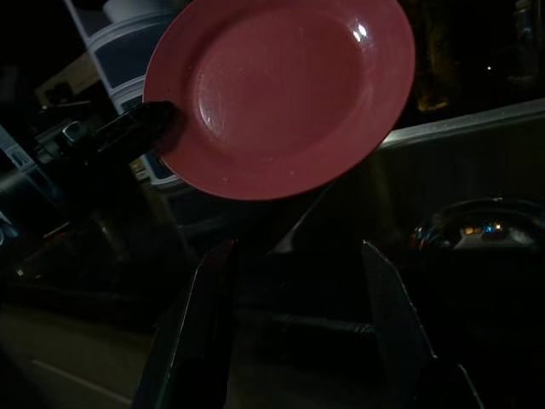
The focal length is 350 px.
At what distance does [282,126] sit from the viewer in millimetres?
273

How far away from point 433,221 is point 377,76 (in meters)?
0.26

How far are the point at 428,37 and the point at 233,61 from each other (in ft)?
1.15

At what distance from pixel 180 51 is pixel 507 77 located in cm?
47.2

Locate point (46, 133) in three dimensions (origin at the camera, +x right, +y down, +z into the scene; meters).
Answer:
(-0.158, -0.043, 0.236)

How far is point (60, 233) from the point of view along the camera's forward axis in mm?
243

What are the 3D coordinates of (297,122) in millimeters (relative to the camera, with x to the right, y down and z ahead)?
(18, -58, 270)

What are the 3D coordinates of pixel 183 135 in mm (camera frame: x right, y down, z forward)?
(-75, -50, 284)

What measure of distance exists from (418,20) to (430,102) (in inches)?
4.79

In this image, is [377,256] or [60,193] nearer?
[377,256]

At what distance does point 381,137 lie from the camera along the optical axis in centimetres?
23.0

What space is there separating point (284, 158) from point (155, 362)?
0.693 ft

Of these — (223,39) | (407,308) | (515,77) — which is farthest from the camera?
(515,77)

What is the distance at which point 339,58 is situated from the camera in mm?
270

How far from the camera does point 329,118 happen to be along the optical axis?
0.863 ft

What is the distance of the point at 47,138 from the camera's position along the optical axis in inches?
9.18

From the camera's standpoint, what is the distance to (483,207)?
1.397ft

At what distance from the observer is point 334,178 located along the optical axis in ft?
0.77

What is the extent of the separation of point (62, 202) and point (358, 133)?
0.700 feet

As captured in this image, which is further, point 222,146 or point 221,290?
point 222,146

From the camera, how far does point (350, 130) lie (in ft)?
0.82

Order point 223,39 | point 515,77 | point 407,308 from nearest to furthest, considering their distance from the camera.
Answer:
1. point 407,308
2. point 223,39
3. point 515,77
